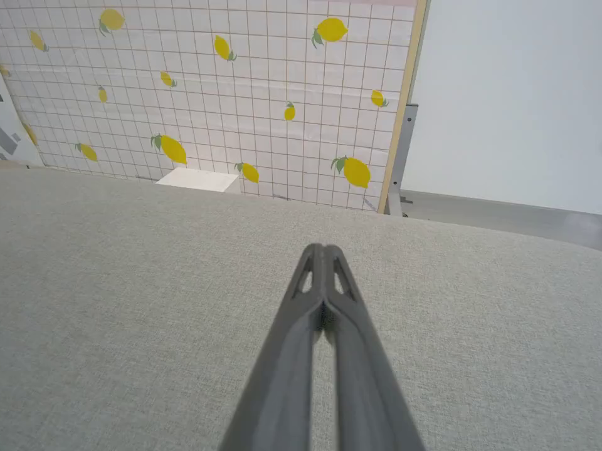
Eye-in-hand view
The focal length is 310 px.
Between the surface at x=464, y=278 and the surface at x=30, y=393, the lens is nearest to the surface at x=30, y=393.
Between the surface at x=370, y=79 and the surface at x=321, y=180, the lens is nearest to the surface at x=370, y=79.
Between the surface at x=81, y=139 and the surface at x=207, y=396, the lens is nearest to the surface at x=207, y=396.
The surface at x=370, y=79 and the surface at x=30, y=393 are 82.8 cm apart.
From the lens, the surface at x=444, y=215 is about 112.1 cm away.
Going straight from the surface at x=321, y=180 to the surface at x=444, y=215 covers 50.5 cm.
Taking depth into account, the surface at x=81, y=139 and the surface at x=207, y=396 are 117.0 cm apart.
